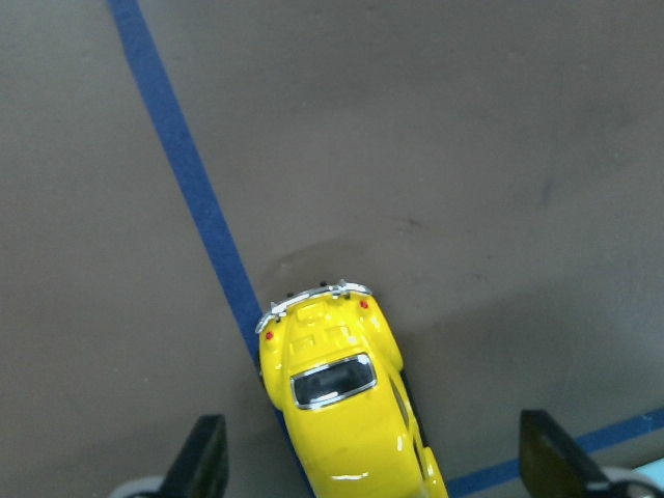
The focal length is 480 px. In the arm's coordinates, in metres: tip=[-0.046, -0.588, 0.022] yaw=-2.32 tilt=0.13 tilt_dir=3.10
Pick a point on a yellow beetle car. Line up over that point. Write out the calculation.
Yellow beetle car: pixel (342, 416)
Going straight down, the gripper lands at: (369, 422)
Offset right in the image ≈ -0.010 m
Offset up in the image ≈ 0.012 m
Image right, in the arm's axes = (cos(yaw), sin(yaw)) = (cos(-2.32), sin(-2.32)) = (-0.681, -0.732)
Image up, in the arm's axes = (-sin(yaw), cos(yaw)) = (0.732, -0.681)
Move = offset right * image right + offset up * image up = -0.010 * (-0.681, -0.732) + 0.012 * (0.732, -0.681) = (0.016, -0.001) m
New position = tip + move = (-0.046, -0.588) + (0.016, -0.001) = (-0.030, -0.589) m
Distance to move = sqrt(0.016^2 + (-0.001)^2) = 0.016 m
Lined up before moving (within 0.02 m)? 0.016 < 0.02, so yes
